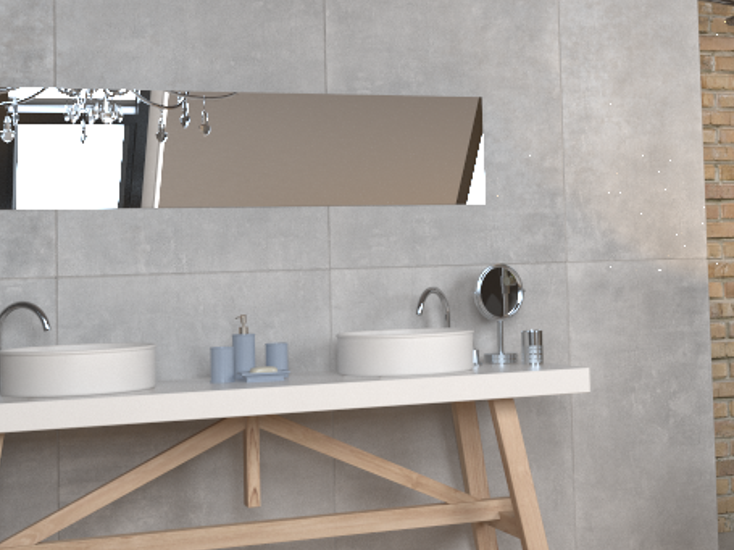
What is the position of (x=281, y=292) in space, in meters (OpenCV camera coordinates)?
(-0.28, 0.06, 4.80)

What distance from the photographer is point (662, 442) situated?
5182 mm

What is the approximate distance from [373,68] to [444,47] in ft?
0.89

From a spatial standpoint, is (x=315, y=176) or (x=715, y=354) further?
(x=715, y=354)

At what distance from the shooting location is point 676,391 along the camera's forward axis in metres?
5.20

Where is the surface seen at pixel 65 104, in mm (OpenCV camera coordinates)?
(-938, -540, 4609)

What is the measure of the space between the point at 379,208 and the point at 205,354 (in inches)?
29.5

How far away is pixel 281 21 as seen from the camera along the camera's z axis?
4.80 meters

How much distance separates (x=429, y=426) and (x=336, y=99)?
116 centimetres

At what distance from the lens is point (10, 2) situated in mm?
4574

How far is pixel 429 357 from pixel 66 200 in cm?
124

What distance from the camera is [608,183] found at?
16.8ft

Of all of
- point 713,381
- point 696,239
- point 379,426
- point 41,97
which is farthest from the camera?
point 713,381

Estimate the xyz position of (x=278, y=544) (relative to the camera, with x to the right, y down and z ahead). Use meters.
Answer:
(-0.28, 0.87, 4.79)

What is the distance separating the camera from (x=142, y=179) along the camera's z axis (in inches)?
184

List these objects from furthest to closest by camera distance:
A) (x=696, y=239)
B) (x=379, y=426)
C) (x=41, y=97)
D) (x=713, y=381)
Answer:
(x=713, y=381) > (x=696, y=239) > (x=379, y=426) > (x=41, y=97)

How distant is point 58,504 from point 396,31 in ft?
6.16

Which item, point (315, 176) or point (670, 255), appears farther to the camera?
point (670, 255)

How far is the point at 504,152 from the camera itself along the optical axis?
502 centimetres

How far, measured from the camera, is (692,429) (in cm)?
522

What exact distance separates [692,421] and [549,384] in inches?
40.0

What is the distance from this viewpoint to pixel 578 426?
5.09m

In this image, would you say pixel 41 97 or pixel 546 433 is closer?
pixel 41 97
